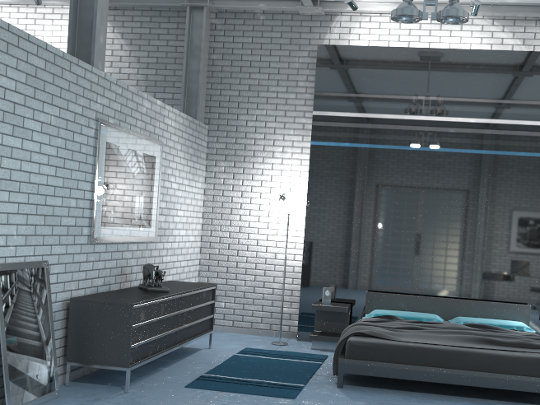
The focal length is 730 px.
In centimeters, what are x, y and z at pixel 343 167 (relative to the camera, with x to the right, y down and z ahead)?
(86, -41, 854)

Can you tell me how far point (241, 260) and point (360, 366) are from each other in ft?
10.2

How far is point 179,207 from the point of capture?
26.8ft

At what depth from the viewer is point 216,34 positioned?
909 cm

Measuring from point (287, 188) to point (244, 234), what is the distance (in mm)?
767

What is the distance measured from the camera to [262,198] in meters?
8.87

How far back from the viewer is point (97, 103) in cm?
606

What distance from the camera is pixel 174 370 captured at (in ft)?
21.2

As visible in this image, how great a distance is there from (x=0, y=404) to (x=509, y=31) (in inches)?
260

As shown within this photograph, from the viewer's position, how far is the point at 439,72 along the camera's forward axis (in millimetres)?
8361

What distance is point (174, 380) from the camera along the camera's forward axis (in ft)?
19.8

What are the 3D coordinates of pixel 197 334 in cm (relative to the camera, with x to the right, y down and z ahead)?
(-72, 132, 725)

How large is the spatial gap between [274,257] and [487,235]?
2518mm

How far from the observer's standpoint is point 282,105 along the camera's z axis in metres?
8.88

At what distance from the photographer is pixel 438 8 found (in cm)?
834

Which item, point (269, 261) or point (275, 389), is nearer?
point (275, 389)

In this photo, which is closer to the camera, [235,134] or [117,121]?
[117,121]

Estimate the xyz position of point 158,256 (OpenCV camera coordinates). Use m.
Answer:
(-1.15, 0.56, 7.60)

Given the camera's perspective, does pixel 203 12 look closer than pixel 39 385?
No

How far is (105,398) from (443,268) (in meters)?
4.38

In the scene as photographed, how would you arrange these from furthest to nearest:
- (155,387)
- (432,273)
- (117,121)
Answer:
(432,273)
(117,121)
(155,387)

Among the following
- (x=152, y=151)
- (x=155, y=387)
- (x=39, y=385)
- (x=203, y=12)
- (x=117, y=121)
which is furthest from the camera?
(x=203, y=12)

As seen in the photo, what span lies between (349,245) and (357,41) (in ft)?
7.94
